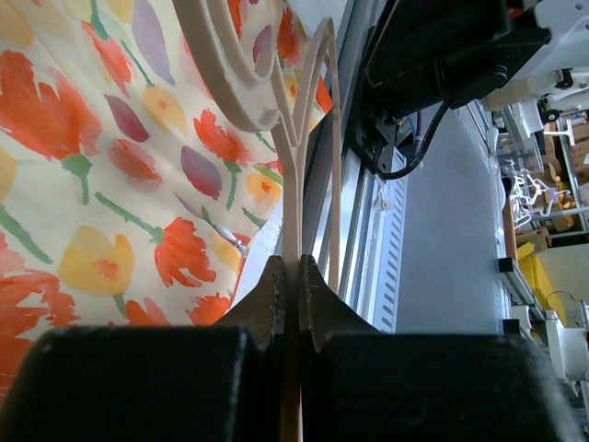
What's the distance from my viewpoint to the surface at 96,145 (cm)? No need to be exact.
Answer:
Maybe 14 cm.
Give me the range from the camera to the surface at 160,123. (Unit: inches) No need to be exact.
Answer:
Its depth is about 7 in.
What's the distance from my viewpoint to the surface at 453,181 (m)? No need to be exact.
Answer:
0.57 m from the camera.
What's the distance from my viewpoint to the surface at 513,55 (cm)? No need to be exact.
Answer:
Its depth is about 30 cm.
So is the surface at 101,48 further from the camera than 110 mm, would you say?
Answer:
yes
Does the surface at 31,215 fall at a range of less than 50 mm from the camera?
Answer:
no
